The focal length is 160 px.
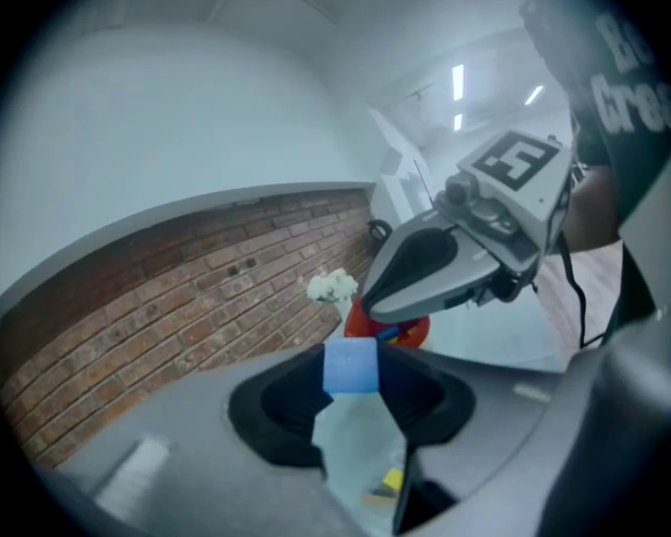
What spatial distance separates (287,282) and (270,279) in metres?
0.079

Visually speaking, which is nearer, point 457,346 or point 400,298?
point 400,298

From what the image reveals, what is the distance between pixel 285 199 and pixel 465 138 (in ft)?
18.452

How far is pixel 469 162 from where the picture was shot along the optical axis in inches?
4.16

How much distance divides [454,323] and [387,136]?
1.441m

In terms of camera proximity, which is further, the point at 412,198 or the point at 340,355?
the point at 412,198

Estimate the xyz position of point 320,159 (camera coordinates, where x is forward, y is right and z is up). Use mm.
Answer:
(786, -87, 585)

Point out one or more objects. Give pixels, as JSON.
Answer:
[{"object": "blue block", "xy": [350, 365]}]

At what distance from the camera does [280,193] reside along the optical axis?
2.286ft

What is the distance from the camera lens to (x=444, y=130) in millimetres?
3166

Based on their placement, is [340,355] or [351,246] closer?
[340,355]

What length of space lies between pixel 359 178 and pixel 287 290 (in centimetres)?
89.5

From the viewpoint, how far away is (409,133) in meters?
3.165

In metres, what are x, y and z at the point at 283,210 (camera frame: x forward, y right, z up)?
(0.733, -0.249, 0.275)

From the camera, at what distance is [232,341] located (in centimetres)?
48.6

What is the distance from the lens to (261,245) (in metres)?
0.633

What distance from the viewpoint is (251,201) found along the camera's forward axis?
0.625 metres

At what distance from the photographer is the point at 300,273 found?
0.744 m
